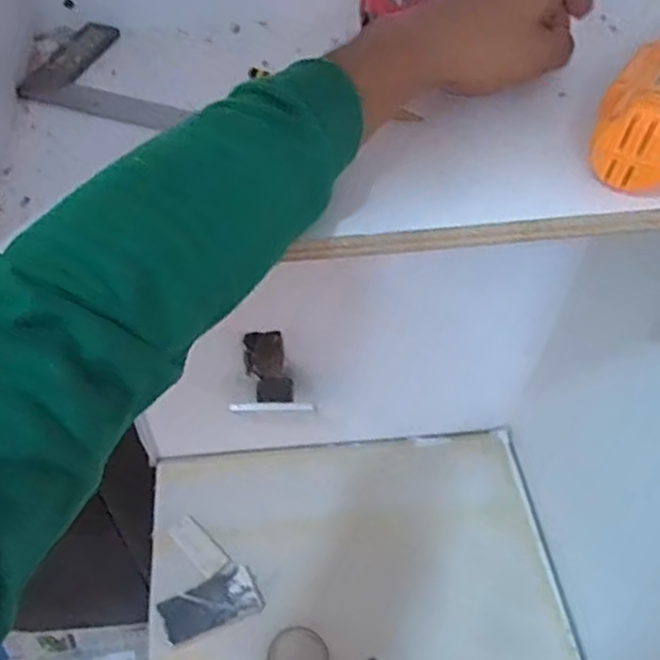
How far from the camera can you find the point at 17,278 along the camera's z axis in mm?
270

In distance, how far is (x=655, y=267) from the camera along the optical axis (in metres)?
0.873

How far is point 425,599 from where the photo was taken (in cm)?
96.6

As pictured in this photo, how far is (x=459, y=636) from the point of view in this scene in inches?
36.98

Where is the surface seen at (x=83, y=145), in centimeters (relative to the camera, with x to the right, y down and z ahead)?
(-17.1, -12.8, 45.9)

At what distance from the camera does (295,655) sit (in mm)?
898

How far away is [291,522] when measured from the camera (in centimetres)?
102.7

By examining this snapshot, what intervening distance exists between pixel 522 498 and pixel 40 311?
94.3 centimetres

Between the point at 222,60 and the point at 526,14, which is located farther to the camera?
the point at 222,60

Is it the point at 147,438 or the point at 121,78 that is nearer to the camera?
the point at 121,78

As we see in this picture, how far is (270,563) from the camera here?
38.81 inches

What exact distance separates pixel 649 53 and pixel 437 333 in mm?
628

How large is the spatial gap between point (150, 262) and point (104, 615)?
5.894 feet

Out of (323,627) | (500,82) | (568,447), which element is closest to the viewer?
(500,82)

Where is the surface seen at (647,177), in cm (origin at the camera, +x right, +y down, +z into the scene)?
(17.9, -8.6, 40.5)

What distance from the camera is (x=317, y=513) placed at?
1.050 meters

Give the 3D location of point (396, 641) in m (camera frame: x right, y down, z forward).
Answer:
(0.089, 0.432, 0.936)

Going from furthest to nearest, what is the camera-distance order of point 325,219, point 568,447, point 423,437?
1. point 423,437
2. point 568,447
3. point 325,219

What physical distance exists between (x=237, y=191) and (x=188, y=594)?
761 mm

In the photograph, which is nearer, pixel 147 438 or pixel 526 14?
pixel 526 14

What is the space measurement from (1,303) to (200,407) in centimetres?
81.7

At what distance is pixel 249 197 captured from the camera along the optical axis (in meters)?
0.346

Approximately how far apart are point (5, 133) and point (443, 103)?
30.0cm
